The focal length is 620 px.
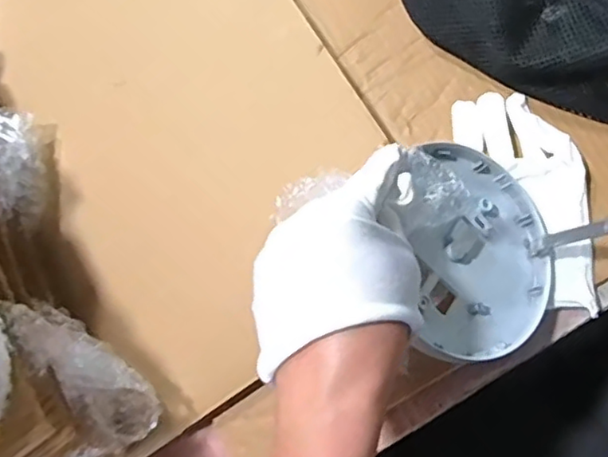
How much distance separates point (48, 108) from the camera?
1.653 feet

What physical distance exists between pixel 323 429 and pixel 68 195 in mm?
285

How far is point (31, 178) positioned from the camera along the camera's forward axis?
1.562 feet

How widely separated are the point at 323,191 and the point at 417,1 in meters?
0.193

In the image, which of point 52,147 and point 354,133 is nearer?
point 354,133

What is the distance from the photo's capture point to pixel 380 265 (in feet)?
0.971

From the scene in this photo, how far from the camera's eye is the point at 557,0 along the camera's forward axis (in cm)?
38.9

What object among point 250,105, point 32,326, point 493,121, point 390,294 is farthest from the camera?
point 250,105

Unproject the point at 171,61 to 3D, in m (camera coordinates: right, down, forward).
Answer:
(-0.093, -0.127, 0.500)

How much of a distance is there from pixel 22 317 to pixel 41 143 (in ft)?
0.532

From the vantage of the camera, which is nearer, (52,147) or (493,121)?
(493,121)

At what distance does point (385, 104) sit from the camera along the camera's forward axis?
457 millimetres

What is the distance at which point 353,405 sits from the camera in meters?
0.282

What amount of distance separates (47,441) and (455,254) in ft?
0.774

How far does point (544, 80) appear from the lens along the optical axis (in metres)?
0.402

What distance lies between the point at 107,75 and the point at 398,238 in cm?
29.1

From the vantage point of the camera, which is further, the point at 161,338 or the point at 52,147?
the point at 52,147

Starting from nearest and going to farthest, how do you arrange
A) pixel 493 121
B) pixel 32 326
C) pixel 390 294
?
1. pixel 390 294
2. pixel 32 326
3. pixel 493 121

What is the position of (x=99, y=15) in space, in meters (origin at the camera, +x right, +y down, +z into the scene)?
(-0.147, -0.162, 0.515)

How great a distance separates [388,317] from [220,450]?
0.651 feet

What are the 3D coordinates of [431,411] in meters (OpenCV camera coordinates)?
(0.086, 0.121, 0.406)

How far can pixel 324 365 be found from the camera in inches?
11.33

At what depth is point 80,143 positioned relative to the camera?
1.630 ft
